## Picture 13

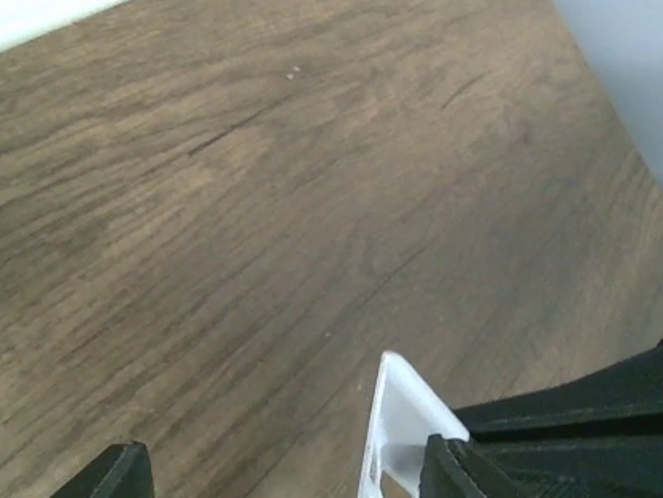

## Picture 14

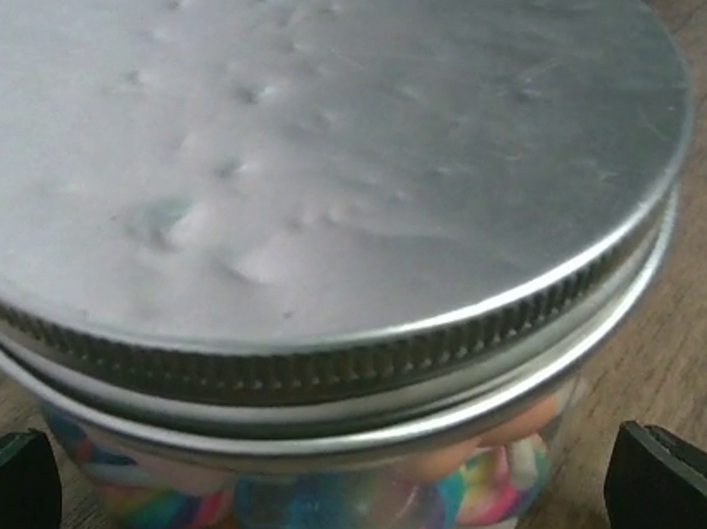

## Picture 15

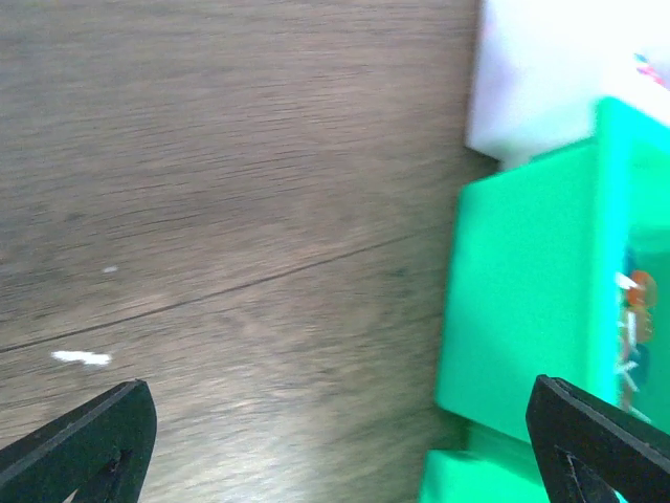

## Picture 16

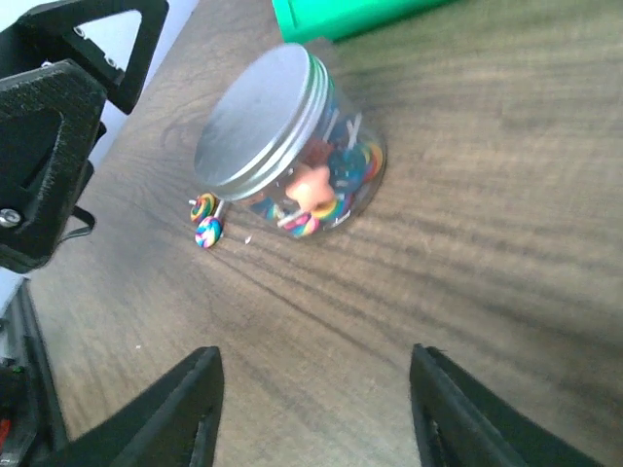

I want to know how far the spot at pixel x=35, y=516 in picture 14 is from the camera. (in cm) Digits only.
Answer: 8.8
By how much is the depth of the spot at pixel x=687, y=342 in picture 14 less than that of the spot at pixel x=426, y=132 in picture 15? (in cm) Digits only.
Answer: 7.6
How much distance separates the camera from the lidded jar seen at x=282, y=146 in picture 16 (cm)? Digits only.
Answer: 16.0
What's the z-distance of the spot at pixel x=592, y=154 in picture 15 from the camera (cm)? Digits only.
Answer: 12.9
